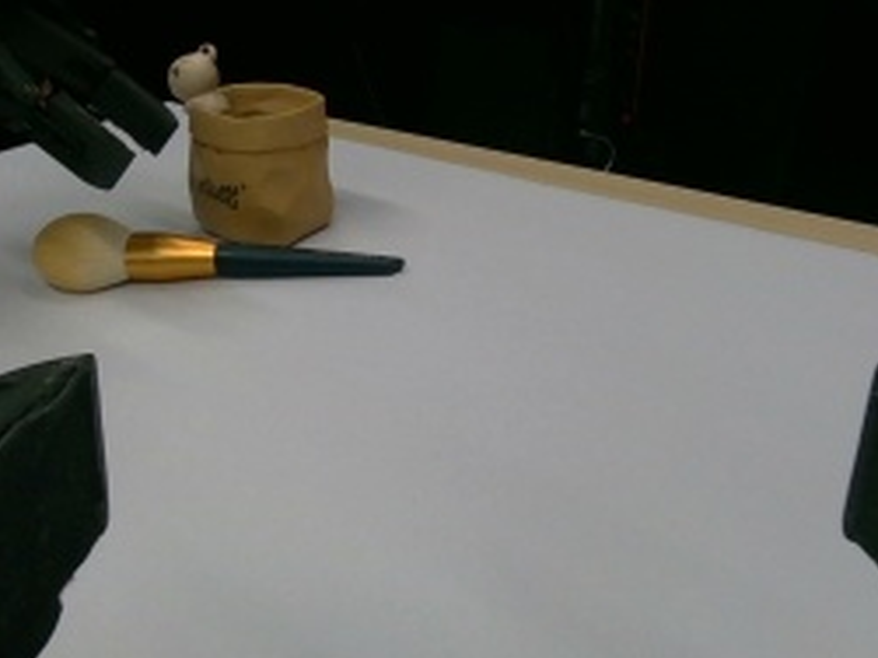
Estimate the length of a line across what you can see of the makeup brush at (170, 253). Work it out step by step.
Actual size ≈ 16.5 cm
Edge pixels: (36, 253), (362, 253)
Size in the image = 362 - 36 = 326 px
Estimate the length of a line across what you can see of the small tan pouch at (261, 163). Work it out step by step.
Actual size ≈ 7.6 cm
Edge pixels: (189, 167), (325, 161)
Size in the image = sqrt((325 - 189)^2 + (167 - 161)^2) = 136 px
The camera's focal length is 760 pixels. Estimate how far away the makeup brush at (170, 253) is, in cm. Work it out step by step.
Depth = focal length * actual size / size in the image = 760 * 16.5 / 326 = 38.5 cm
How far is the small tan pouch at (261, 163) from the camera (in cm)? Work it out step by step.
Depth = focal length * actual size / size in the image = 760 * 7.6 / 136 = 42.5 cm
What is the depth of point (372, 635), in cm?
21.4
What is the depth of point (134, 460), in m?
0.283
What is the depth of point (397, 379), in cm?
32.1
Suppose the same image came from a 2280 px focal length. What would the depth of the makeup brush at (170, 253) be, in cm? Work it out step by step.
Depth = focal length * actual size / size in the image = 2280 * 16.5 / 326 = 115.4 cm
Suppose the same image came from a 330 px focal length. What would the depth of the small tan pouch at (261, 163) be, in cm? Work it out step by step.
Depth = focal length * actual size / size in the image = 330 * 7.6 / 136 = 18.4 cm
